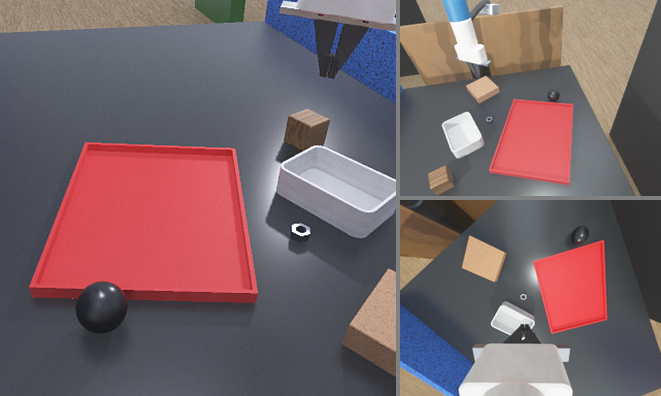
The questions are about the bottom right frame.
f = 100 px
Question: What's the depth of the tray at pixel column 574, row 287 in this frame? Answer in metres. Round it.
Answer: Approximately 0.32 metres.

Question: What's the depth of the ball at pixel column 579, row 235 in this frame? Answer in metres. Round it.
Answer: Approximately 0.24 metres.

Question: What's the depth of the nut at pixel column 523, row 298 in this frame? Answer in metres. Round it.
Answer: Approximately 0.32 metres.

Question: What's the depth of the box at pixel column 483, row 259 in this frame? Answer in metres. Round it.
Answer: Approximately 0.26 metres.

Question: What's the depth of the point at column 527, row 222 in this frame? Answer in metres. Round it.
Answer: Approximately 0.26 metres.

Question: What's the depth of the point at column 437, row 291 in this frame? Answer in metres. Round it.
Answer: Approximately 0.31 metres.

